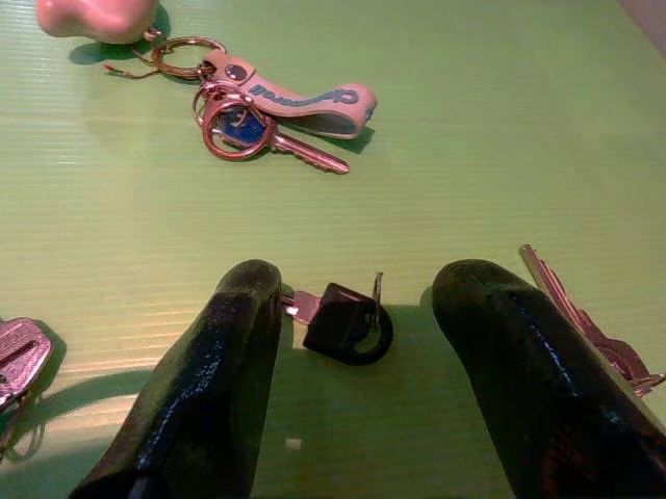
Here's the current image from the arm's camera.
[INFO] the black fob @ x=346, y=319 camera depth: 11.8 centimeters
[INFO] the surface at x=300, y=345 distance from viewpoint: 11.6 centimeters
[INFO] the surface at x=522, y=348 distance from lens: 6.7 centimeters
